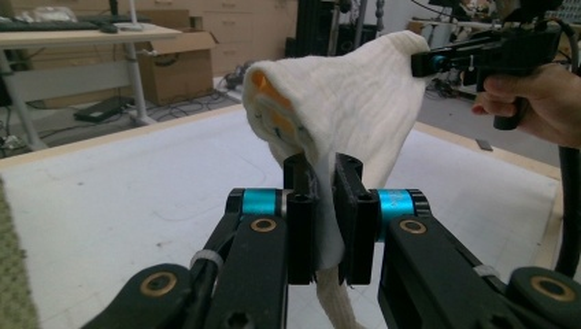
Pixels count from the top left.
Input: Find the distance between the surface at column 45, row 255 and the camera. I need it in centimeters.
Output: roughly 25 cm
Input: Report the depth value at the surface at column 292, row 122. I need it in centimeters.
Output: roughly 10 cm
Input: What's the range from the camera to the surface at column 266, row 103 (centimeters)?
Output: roughly 11 cm
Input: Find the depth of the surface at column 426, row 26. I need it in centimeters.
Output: roughly 354 cm
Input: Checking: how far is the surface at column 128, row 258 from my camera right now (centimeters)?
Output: roughly 26 cm
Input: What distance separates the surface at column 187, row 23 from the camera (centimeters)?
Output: roughly 254 cm
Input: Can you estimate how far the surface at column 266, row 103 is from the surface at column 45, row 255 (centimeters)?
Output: roughly 27 cm
